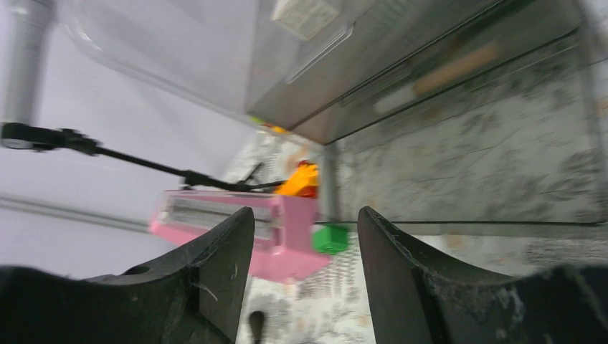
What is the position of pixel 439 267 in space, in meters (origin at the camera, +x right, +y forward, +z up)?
(0.033, 0.076, -0.023)

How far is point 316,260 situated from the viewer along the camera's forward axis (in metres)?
0.375

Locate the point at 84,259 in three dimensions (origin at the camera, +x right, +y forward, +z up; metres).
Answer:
(-0.601, 0.829, -0.228)

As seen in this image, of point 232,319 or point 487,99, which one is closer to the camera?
point 232,319

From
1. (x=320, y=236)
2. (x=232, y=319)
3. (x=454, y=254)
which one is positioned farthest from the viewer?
(x=320, y=236)

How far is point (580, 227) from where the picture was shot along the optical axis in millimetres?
191

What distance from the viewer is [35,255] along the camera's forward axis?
77.1cm

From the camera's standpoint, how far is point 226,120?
0.703 m

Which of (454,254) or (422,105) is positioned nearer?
(454,254)

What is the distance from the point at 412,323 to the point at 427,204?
0.232 meters

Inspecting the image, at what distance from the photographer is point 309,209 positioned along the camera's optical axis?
0.388 metres

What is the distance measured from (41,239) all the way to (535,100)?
1.057 m

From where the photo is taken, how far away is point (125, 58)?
0.560 m

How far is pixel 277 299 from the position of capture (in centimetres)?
44.4

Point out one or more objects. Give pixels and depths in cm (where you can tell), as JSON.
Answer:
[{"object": "green block", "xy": [330, 239], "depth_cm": 34.6}, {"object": "clear drawer organizer", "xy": [430, 64]}]

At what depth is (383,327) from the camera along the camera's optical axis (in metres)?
0.097

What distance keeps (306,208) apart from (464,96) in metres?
0.212

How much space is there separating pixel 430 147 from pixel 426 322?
26.4cm
